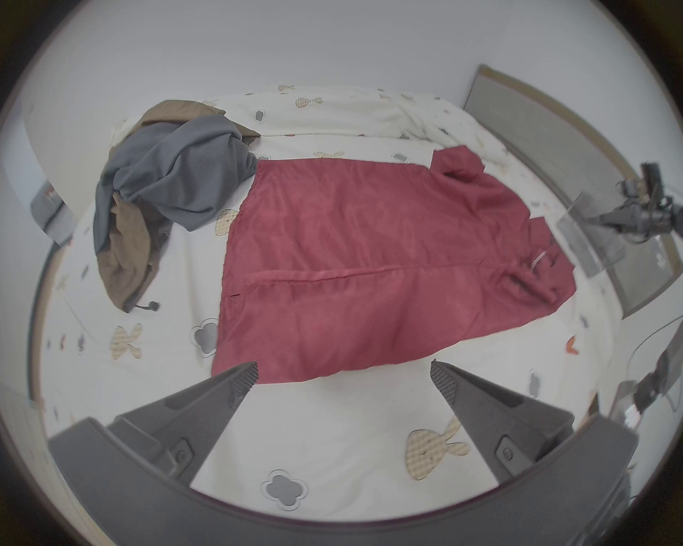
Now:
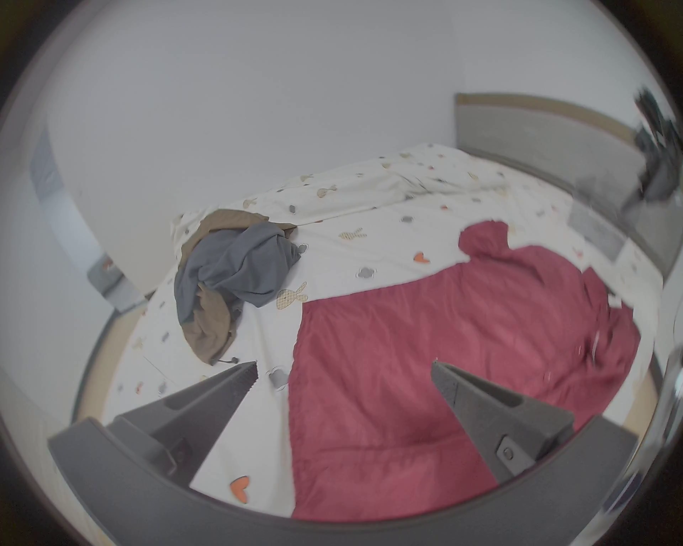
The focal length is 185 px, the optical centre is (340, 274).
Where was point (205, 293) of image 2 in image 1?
[119, 208]
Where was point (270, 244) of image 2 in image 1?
[218, 143]
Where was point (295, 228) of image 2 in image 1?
[257, 137]
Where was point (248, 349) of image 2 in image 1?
[171, 290]
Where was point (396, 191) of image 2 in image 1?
[392, 124]
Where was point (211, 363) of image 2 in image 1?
[126, 308]
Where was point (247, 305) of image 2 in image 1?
[176, 228]
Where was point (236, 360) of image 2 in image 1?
[155, 306]
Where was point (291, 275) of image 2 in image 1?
[241, 192]
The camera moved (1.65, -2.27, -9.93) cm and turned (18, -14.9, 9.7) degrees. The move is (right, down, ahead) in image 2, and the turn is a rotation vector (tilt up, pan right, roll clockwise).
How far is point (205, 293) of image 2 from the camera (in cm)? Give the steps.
Match in image 1: (119, 208)
Lens distortion: too large to triangulate
Depth by eye ≈ 35.1 cm
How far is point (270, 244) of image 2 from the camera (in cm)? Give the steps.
Match in image 1: (218, 143)
Lens distortion: too large to triangulate
Depth by eye ≈ 41.6 cm
